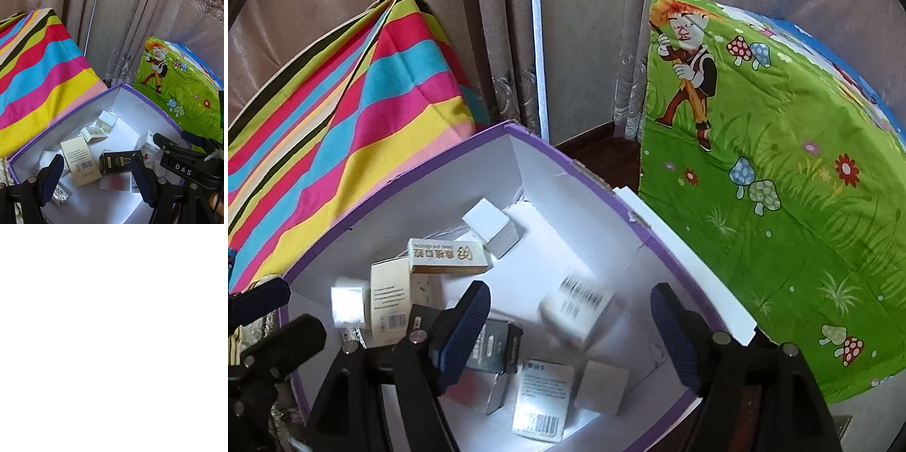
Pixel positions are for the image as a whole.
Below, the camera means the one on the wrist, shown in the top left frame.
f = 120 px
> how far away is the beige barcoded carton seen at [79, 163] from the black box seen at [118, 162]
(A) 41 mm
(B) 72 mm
(B)
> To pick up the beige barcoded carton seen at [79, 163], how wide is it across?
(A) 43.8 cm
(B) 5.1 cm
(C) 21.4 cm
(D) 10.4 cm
(B)
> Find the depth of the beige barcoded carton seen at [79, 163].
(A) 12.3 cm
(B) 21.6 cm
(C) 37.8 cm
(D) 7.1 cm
(B)
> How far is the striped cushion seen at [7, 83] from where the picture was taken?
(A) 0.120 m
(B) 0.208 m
(B)
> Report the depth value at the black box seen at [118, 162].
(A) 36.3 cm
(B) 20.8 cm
(B)
